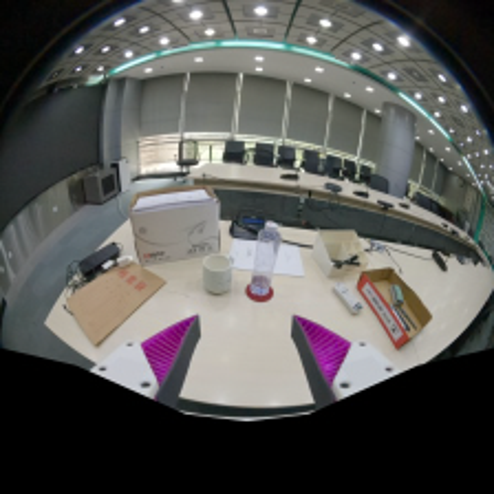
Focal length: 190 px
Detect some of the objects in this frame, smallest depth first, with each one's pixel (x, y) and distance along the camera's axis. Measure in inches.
1. white power strip: [351, 303], 22.2 in
2. white mug: [217, 267], 24.2 in
3. white paper sheet: [173, 199], 25.0 in
4. white cardboard box: [184, 232], 25.5 in
5. cream open box: [329, 245], 29.5 in
6. white paper sheet: [243, 252], 31.2 in
7. black office chair: [378, 181], 117.3 in
8. black office chair: [188, 151], 176.7 in
9. black office chair: [234, 151], 178.5 in
10. black office chair: [312, 162], 182.7 in
11. black office chair: [263, 155], 183.5 in
12. black office chair: [285, 157], 190.6 in
13. black office chair: [334, 164], 194.6 in
14. black office chair: [349, 166], 203.3 in
15. black office chair: [364, 173], 206.8 in

